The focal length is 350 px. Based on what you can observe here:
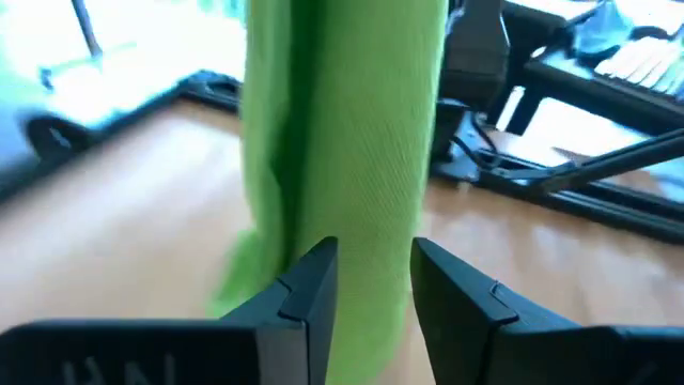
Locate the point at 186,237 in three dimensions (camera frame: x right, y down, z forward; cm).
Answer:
(-14.8, 3.9, 32.1)

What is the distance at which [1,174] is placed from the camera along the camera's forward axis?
1.063 ft

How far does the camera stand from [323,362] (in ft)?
0.26

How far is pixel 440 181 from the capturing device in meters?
0.44

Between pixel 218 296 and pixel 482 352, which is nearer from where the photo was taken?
pixel 482 352

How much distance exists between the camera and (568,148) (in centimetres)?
54.0

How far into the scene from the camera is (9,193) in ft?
1.05

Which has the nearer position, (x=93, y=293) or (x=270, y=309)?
(x=270, y=309)

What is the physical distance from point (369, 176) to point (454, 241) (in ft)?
0.87

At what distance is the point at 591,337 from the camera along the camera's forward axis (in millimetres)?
39

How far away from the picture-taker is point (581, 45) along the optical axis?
64.3cm

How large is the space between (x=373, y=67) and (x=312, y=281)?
0.253ft

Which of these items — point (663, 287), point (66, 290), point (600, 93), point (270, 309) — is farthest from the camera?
point (600, 93)

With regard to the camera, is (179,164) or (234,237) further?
(179,164)

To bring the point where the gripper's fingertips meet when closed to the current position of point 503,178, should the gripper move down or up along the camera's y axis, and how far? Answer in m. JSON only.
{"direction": "up", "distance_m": 0.041}

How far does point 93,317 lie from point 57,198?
5.90 inches

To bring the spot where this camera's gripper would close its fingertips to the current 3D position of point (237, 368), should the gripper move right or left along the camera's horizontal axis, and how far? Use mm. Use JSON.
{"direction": "left", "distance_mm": 21}

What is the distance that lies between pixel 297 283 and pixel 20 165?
16.33 inches

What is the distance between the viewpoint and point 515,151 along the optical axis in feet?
1.58

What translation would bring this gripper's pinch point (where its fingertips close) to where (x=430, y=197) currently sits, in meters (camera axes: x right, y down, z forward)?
(0.092, -0.018, 0.306)

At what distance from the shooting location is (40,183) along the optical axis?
1.125 ft

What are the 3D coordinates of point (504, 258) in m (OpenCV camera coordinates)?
(0.166, 0.065, 0.358)

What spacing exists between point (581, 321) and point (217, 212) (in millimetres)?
362

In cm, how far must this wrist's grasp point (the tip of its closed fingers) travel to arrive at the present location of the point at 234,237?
24.7

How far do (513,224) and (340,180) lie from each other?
0.34 metres

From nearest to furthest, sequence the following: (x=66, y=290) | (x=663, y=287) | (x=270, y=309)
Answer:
(x=270, y=309) < (x=66, y=290) < (x=663, y=287)

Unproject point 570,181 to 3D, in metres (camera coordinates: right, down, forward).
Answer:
(0.254, -0.017, 0.387)
